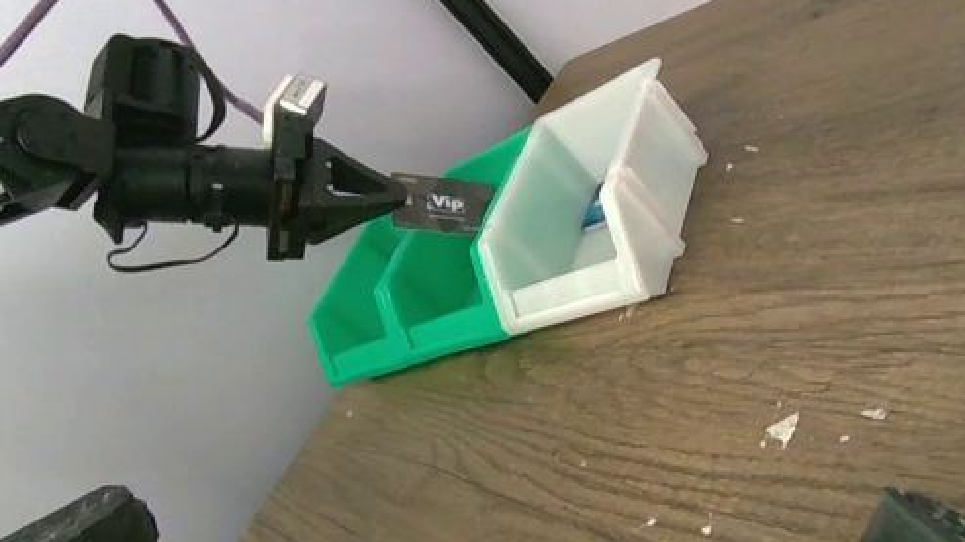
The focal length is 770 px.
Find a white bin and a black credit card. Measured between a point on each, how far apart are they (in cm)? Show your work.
White bin: at (625, 139), depth: about 48.6 cm
Black credit card: at (443, 204), depth: about 59.8 cm
Offset across the image: about 12.8 cm
Depth offset = 59.8 - 48.6 = 11.2 cm
Total distance = sqrt(offset across the image^2 + depth offset^2) = sqrt(12.8^2 + 11.2^2) = 17.0 cm
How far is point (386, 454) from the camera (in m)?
0.605
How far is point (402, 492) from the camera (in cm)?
55.0
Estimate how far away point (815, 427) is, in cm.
34.2
